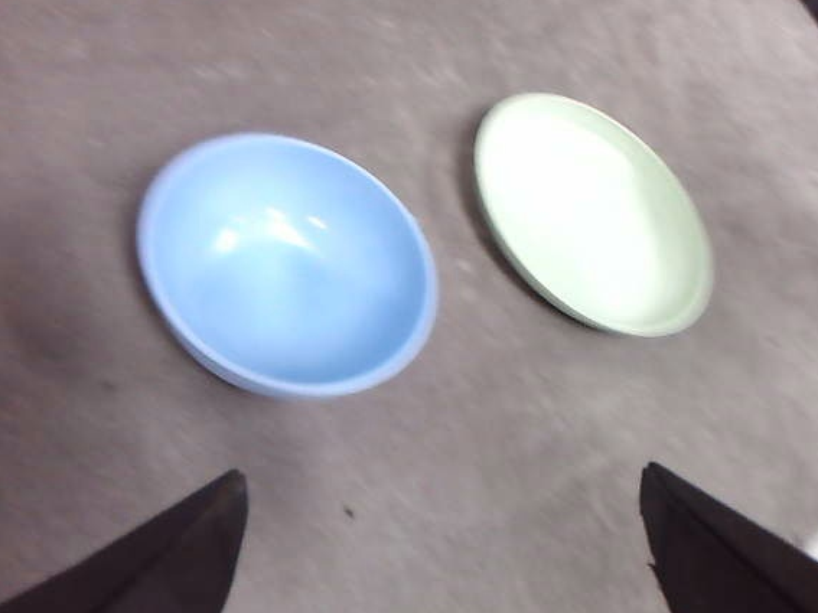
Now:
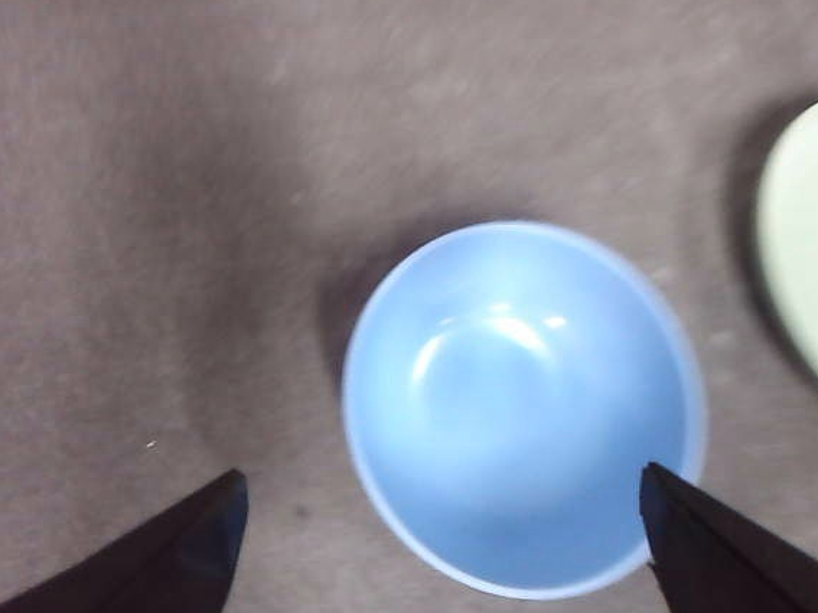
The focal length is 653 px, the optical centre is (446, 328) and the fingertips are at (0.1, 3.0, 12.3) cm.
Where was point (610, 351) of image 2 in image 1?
[367, 246]
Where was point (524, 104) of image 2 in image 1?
[292, 92]
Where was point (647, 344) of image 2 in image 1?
[393, 236]
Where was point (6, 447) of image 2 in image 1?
out of view
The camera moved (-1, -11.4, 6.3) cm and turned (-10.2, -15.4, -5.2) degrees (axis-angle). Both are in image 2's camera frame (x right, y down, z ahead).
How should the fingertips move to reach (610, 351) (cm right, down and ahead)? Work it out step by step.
Match in image 1: (367, 246)
Lens distortion: small
Without the rotation = (367, 246) rotated by (10.2, 15.4, 5.2) degrees = (558, 124)
Disparity in y = 124 - 351 = -227 px
Pixels from centre = 124 - 328 = -204 px
Depth = (focal length * move down - pixels from centre * move ahead) / disparity = (653 * (-11.4) - (-204) * 6.3) / (-227) = (-7444.2 - (-1285.2)) / (-227) = -6159 / (-227) = 27.1 cm
Right of the camera = (x - centre x) * depth / focal length = (610 - 446) * 27.1 / 653 = 6.8 cm
Down from the camera = (y - centre y) * depth / focal length = (351 - 328) * 27.1 / 653 = 1.0 cm
From the fingertips = (right, down, depth) - fingertips = (6.8, 1.0, 27.1) - (0.1, 3.0, 12.3) = (6.7, -2.0, 14.8) cm
Would the fingertips close on that exact spot? no
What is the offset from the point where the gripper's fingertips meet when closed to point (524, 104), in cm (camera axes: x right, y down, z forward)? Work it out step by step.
Match in image 1: (292, 92)
Lens distortion: small
Without the rotation = (292, 92) rotated by (10.2, 15.4, 5.2) degrees = (494, -49)
Disparity in y = -49 - 104 = -153 px
Pixels from centre = -49 - 328 = -377 px
Depth = (focal length * move down - pixels from centre * move ahead) / disparity = (653 * (-11.4) - (-377) * 6.3) / (-153) = (-7444.2 - (-2375.1)) / (-153) = -5069.1 / (-153) = 33.1 cm
Right of the camera = (x - centre x) * depth / focal length = (524 - 446) * 33.1 / 653 = 4.0 cm
Down from the camera = (y - centre y) * depth / focal length = (104 - 328) * 33.1 / 653 = -11.4 cm
From the fingertips = (right, down, depth) - fingertips = (4.0, -11.4, 33.1) - (0.1, 3.0, 12.3) = (3.9, -14.4, 20.8) cm
Would the fingertips close on that exact spot? no
